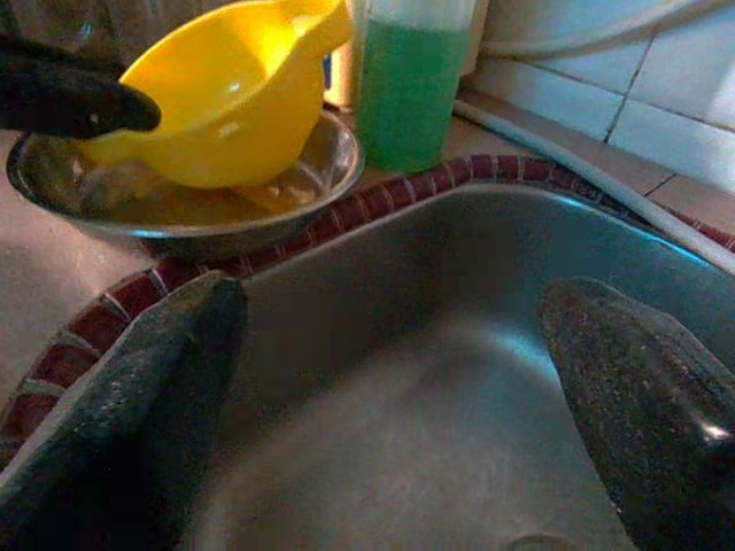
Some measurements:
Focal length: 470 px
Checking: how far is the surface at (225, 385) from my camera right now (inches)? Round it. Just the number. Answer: 3
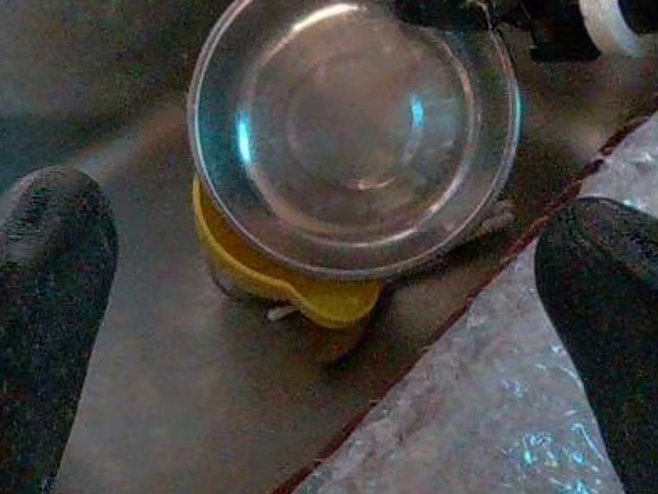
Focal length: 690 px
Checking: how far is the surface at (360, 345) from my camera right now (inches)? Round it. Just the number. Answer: 15
